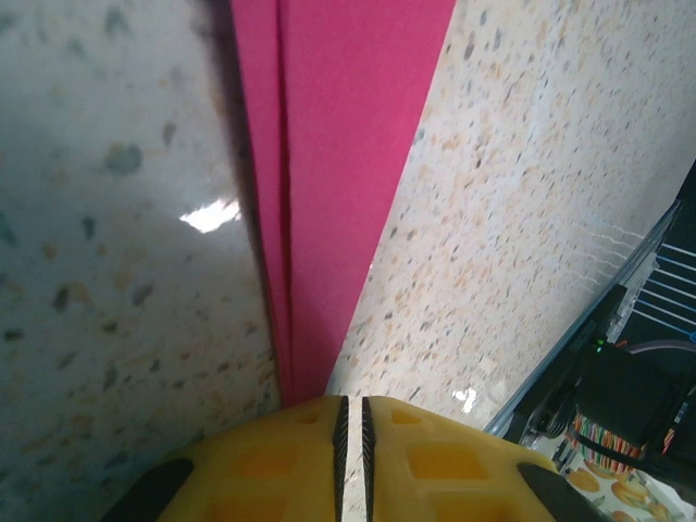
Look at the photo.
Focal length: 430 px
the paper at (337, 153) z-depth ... 0.062 metres
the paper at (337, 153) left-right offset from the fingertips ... left by 0.003 metres
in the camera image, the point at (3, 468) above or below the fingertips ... below
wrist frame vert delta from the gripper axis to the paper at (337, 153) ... up by 0.058 metres
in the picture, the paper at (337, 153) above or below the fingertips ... above
